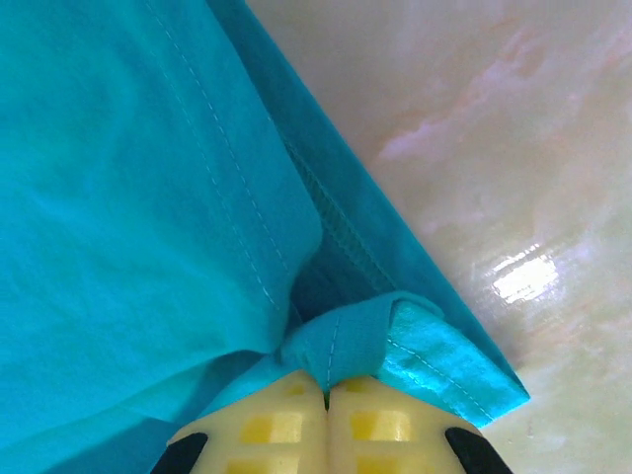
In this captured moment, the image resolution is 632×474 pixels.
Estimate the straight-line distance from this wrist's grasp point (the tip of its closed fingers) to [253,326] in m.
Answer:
0.029

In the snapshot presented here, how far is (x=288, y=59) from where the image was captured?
9.0 centimetres

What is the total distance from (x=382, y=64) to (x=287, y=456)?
81 mm

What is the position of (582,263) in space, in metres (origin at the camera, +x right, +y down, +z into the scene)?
(0.069, 0.007, 0.099)

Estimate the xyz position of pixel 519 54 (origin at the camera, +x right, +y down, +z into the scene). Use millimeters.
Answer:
(45, -41, 85)

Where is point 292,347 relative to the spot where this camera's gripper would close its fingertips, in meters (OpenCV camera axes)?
(-0.008, -0.009, 0.005)

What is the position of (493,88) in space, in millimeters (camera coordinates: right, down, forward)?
(40, -34, 87)

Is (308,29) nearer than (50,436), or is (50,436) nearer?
(308,29)

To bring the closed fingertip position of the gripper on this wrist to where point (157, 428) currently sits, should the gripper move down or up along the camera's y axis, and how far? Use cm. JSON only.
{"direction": "down", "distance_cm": 3.1}

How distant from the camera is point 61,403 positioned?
5.18 inches

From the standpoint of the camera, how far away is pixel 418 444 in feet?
0.195

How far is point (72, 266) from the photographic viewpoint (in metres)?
0.117

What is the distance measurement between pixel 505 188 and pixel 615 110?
0.028m

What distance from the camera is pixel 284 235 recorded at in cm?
10.3

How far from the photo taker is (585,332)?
0.106m

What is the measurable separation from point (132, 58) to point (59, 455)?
14.1cm

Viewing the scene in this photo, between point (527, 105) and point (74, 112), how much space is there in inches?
4.47

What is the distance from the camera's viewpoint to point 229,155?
0.099 meters

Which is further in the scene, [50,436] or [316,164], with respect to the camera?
[50,436]

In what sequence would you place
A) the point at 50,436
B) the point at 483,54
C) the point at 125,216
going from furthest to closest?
the point at 50,436 → the point at 125,216 → the point at 483,54

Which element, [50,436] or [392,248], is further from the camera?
[50,436]

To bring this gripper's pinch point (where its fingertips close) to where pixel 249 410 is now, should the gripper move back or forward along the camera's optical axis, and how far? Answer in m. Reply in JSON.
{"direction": "back", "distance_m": 0.021}

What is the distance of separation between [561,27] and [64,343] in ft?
0.539

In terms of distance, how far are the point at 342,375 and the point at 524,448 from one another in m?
0.080

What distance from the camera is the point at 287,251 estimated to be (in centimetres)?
10.3

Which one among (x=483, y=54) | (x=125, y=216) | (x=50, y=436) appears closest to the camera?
(x=483, y=54)

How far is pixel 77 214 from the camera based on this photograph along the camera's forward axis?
10.9 cm
